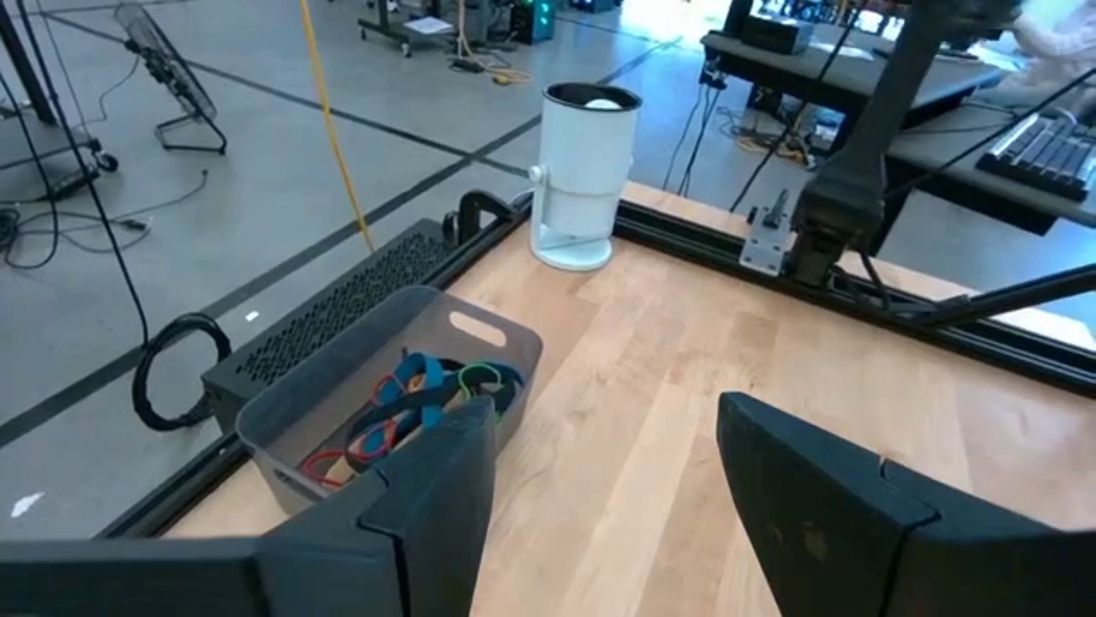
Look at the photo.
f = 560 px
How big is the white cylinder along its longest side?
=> 0.212 m.
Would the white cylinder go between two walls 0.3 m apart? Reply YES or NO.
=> YES.
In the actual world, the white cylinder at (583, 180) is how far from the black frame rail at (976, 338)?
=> 0.491 m.
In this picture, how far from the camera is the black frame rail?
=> 0.636 m.
